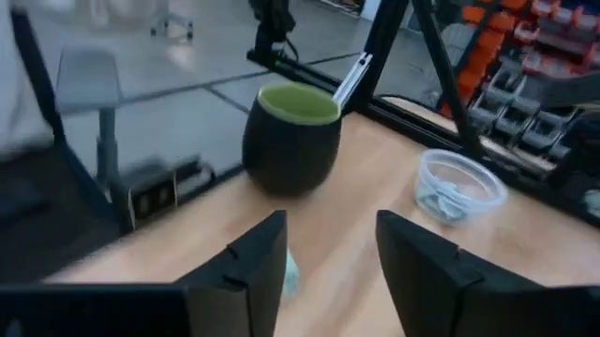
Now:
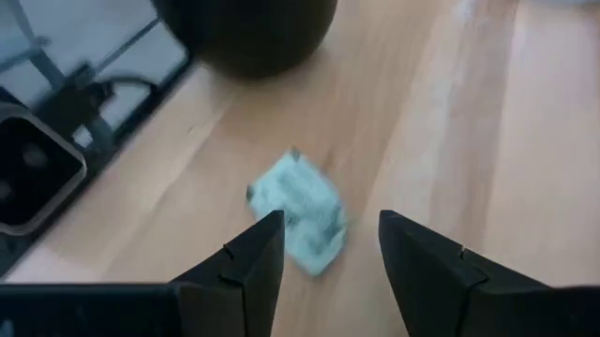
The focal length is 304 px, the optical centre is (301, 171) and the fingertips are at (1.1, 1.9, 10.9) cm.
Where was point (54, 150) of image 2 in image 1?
[171, 194]
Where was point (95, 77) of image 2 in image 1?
[198, 163]
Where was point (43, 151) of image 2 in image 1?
[167, 193]
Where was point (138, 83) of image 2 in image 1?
[207, 171]
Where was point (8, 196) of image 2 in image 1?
[145, 206]
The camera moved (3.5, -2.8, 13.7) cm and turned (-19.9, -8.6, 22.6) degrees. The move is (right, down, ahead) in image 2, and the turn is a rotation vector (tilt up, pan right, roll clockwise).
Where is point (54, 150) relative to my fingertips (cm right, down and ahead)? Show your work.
Same point in image 1: (171, 194)
Lens distortion: small
With the camera's turn undone = (171, 194) rotated by (19.9, 8.6, -22.6) degrees = (218, 129)
Disparity in x = 218 - 54 = 164 px
Pixels from centre = 218 - 301 = -83 px
Depth = (focal length * move right - pixels from centre * move ahead) / disparity = (304 * 3.5 - (-83) * 13.7) / 164 = (1064 - (-1137.1)) / 164 = 2201.1 / 164 = 13.4 cm
Right of the camera = (x - centre x) * depth / focal length = (54 - 301) * 13.4 / 304 = -10.9 cm
Down from the camera = (y - centre y) * depth / focal length = (150 - 171) * 13.4 / 304 = -0.9 cm
Offset = (right, down, depth) - fingertips = (-10.9, -0.9, 13.4) - (1.1, 1.9, 10.9) = (-12.0, -2.8, 2.5) cm
Between the fingers? no
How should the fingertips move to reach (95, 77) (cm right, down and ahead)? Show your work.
Same point in image 1: (198, 163)
Lens distortion: small
With the camera's turn undone = (198, 163) rotated by (19.9, 8.6, -22.6) degrees = (226, 90)
Disparity in x = 226 - 95 = 131 px
Pixels from centre = 226 - 301 = -75 px
Depth = (focal length * move right - pixels from centre * move ahead) / disparity = (304 * 3.5 - (-75) * 13.7) / 131 = (1064 - (-1027.5)) / 131 = 2091.5 / 131 = 16.0 cm
Right of the camera ~ -11.0 cm
Down from the camera ~ -5.0 cm
Offset = (right, down, depth) - fingertips = (-11.0, -5.0, 16.0) - (1.1, 1.9, 10.9) = (-12.1, -6.9, 5.1) cm
Between the fingers? no
